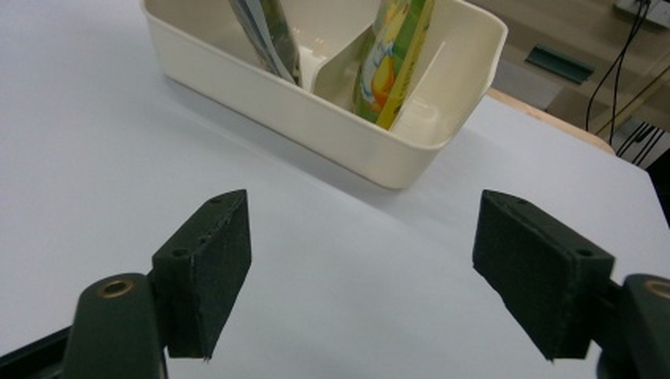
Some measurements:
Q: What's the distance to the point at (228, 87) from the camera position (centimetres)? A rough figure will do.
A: 23
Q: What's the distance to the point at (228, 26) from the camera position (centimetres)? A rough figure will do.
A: 32
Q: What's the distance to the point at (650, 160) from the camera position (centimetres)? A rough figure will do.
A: 130
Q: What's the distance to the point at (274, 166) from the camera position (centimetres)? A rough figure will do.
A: 23
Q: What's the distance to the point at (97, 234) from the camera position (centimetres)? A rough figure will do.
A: 17
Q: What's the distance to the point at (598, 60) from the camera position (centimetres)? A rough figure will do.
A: 115
